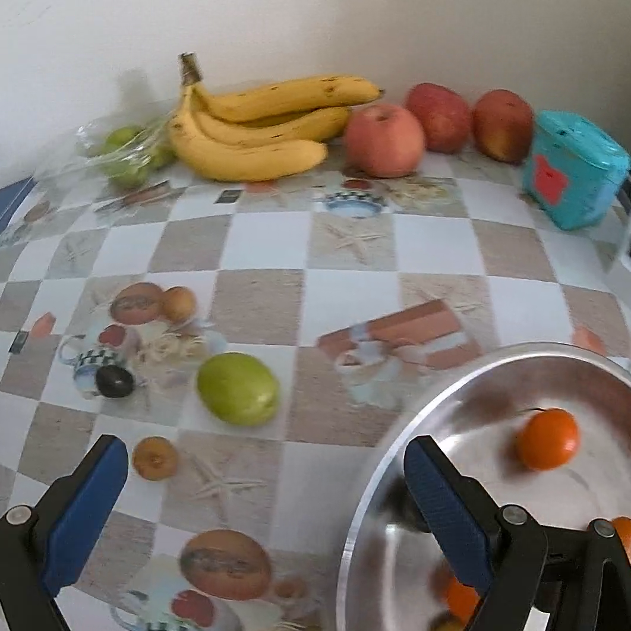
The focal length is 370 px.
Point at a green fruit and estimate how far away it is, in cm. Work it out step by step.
Position in the image: (236, 385)
Edge pixels: (197, 389), (278, 389)
Span in pixels = 278 − 197 = 81 px
Real span ≈ 4.5 cm
Depth = focal length × real span / span in pixels = 370 × 4.5 / 81 = 20.6 cm
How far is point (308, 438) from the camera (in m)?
0.200
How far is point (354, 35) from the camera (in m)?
0.289
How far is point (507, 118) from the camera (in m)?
0.248
